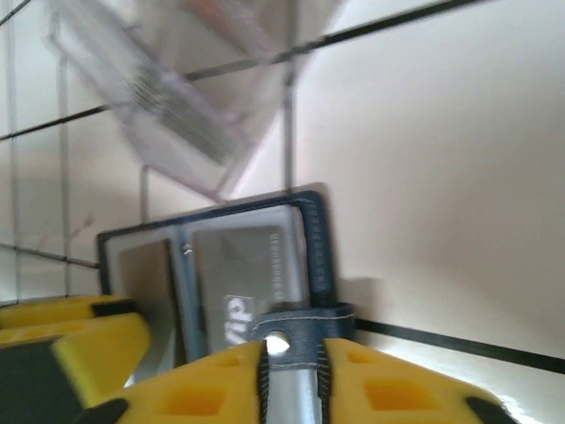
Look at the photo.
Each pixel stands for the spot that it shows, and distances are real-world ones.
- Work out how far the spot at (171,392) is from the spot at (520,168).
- Straight line: 10.0 centimetres.
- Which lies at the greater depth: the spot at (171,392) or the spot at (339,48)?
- The spot at (339,48), it's more distant.
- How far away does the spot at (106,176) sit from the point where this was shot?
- Close to 23.3 centimetres.
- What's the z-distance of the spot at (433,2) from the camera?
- About 11.3 centimetres from the camera.
